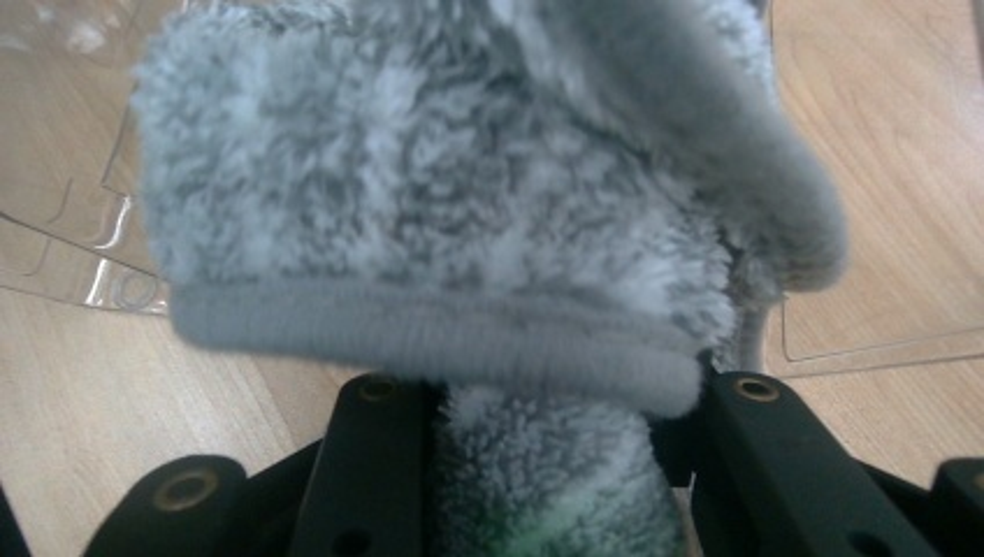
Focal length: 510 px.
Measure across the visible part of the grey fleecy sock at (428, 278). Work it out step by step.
Physical size ≈ 10.4 cm
Edge pixels: (168, 278), (834, 278)
Size in the image = 834 - 168 = 666 px
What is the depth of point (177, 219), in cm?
7.1
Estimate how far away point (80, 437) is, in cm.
17.1
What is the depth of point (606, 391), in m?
0.067
